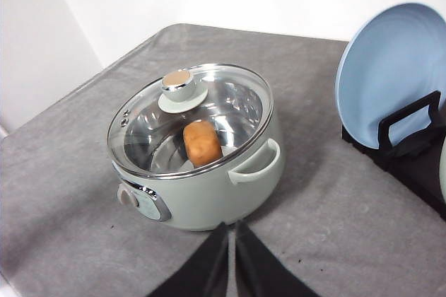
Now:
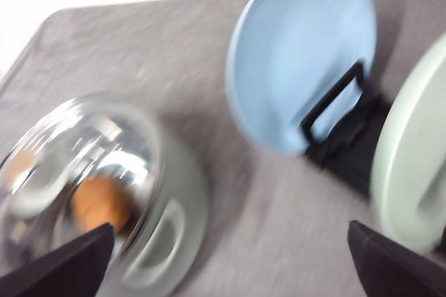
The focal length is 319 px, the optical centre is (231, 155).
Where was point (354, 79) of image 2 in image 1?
[428, 106]
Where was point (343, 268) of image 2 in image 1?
[391, 241]
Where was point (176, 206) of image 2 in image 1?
[275, 143]
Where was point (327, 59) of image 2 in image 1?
[410, 85]
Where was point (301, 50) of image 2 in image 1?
[393, 71]
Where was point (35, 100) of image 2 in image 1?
[145, 77]
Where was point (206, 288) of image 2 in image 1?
[265, 231]
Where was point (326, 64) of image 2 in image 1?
[408, 89]
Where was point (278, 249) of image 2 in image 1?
[334, 217]
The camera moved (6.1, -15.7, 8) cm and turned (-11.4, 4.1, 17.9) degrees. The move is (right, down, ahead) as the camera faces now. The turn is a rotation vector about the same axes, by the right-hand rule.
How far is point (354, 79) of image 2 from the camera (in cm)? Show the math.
Same point in image 1: (428, 106)
Lens distortion: small
Without the rotation = (428, 106) rotated by (11.4, -4.1, -17.9) degrees = (376, -16)
Disparity in y = -16 − 79 = -95 px
Pixels from centre = -16 − 155 = -171 px
Depth = (focal length × move down − pixels from centre × move ahead) ÷ disparity = (319 × (-15.7) − (-171) × 8) ÷ (-95) = (-5008.3 − (-1368)) ÷ (-95) = -3640.3 ÷ (-95) = 38.3 cm
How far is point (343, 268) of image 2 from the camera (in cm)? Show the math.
Same point in image 1: (391, 241)
Lens distortion: small
Without the rotation = (391, 241) rotated by (11.4, -4.1, -17.9) degrees = (369, 128)
Disparity in y = 128 − 268 = -140 px
Pixels from centre = 128 − 155 = -27 px
Depth = (focal length × move down − pixels from centre × move ahead) ÷ disparity = (319 × (-15.7) − (-27) × 8) ÷ (-140) = (-5008.3 − (-216)) ÷ (-140) = -4792.3 ÷ (-140) = 34.2 cm
